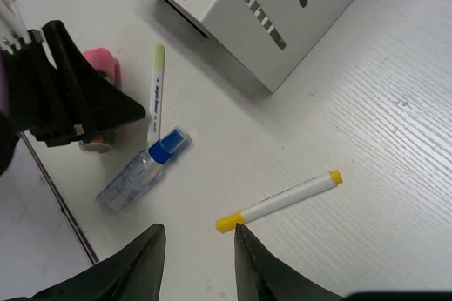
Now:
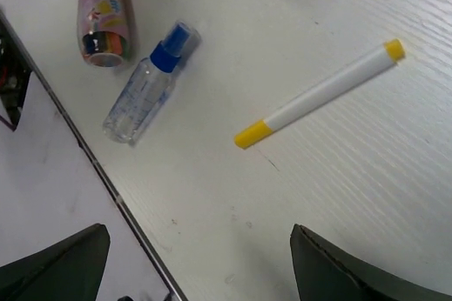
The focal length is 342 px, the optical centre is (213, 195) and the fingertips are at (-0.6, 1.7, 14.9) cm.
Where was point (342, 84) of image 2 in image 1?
[301, 194]
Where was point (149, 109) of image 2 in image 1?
[139, 190]
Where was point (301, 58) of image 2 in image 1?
[271, 171]
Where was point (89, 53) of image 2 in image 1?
[85, 142]
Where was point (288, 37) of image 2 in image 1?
[262, 154]
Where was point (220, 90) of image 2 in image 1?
[205, 184]
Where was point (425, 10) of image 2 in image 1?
[354, 155]
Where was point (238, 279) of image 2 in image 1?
out of view
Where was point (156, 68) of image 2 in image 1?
[152, 159]
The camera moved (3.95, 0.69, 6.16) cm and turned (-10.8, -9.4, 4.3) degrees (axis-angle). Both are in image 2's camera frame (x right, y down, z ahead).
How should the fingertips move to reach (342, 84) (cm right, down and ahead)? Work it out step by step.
Match in image 1: (301, 194)
Lens distortion: small
Without the rotation = (301, 194) rotated by (10.8, 9.4, -4.3) degrees = (364, 117)
Shift in y = 117 - 84 = 33 px
Pixels from centre = 117 - 195 = -78 px
Depth = (focal length * move down - pixels from centre * move ahead) / shift = (342 * 0.69 - (-78) * 6.16) / 33 = (235.98 - (-480.48)) / 33 = 716.46 / 33 = 21.7 cm
Right of the camera: about 8.3 cm
Down from the camera: about -7.2 cm
From the fingertips = (right, down, depth) - fingertips = (8.3, -7.2, 21.7) - (-0.6, 1.7, 14.9) = (8.9, -8.9, 6.8) cm
Between the fingers? no
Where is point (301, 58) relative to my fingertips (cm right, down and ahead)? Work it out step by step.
Match in image 1: (271, 171)
Lens distortion: small
Without the rotation = (271, 171) rotated by (10.8, 9.4, -4.3) degrees = (329, 95)
Shift in y = 95 - 58 = 37 px
Pixels from centre = 95 - 195 = -100 px
Depth = (focal length * move down - pixels from centre * move ahead) / shift = (342 * 0.69 - (-100) * 6.16) / 37 = (235.98 - (-616)) / 37 = 851.98 / 37 = 23.0 cm
Right of the camera = (x - centre x) * depth / focal length = (301 - 213) * 23.0 / 342 = 5.9 cm
Down from the camera = (y - centre y) * depth / focal length = (58 - 195) * 23.0 / 342 = -9.2 cm
From the fingertips = (right, down, depth) - fingertips = (5.9, -9.2, 23.0) - (-0.6, 1.7, 14.9) = (6.5, -10.9, 8.1) cm
Between the fingers? no
